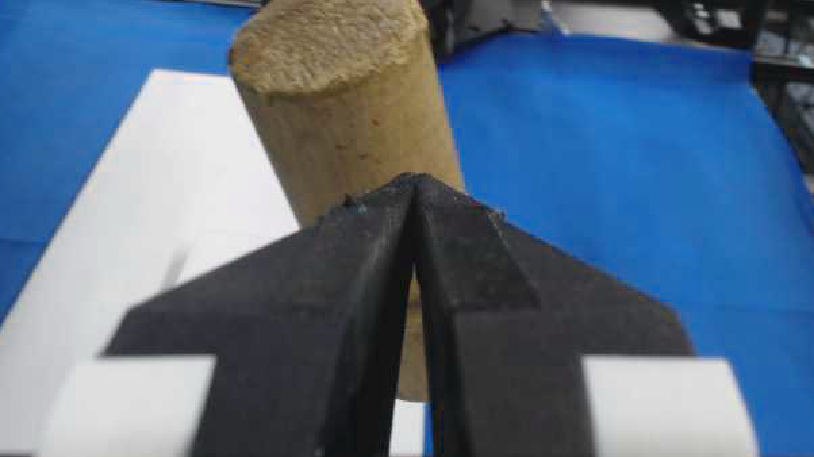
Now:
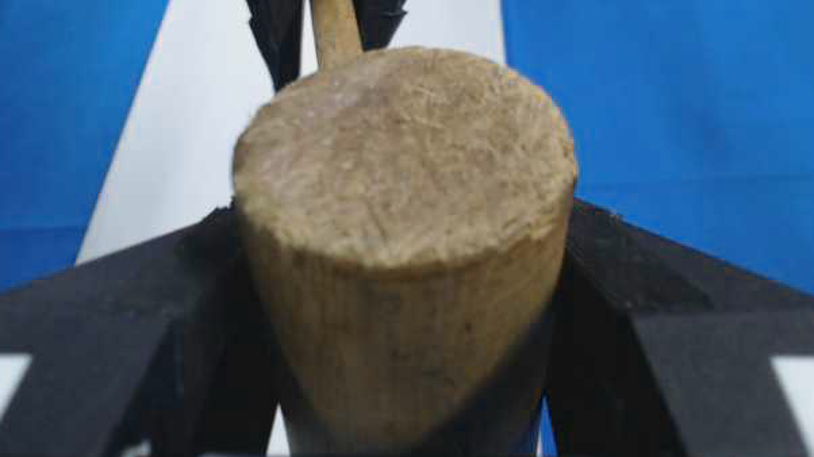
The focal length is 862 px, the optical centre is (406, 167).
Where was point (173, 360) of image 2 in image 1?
on the gripper
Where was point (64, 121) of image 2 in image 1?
[39, 156]
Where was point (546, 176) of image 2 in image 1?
moved
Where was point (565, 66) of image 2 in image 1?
[479, 186]
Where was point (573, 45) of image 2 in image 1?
[488, 171]
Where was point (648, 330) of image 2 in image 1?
on the gripper
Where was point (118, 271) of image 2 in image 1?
on the gripper
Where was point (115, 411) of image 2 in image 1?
on the gripper
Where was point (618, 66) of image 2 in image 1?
[522, 193]
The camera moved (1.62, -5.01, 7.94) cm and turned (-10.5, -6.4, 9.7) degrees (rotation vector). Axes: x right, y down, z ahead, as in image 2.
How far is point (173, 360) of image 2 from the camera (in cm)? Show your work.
Match in image 1: it moves with the camera, so can't triangulate
Depth by eye ≈ 10.1 cm
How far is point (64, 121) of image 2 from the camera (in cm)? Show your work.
Match in image 1: (39, 156)
Lens distortion: small
Corrected for the turn = (39, 156) rotated by (10.5, 6.4, -9.7) degrees = (134, 53)
Parallax in x = 134 - 64 = 70 px
Pixels from centre = 134 - 406 = -272 px
Depth = (focal length × move right - pixels from centre × move ahead) / parallax = (862 × 1.62 - (-272) × 7.94) / 70 = (1396.44 - (-2159.68)) / 70 = 3556.12 / 70 = 50.8 cm
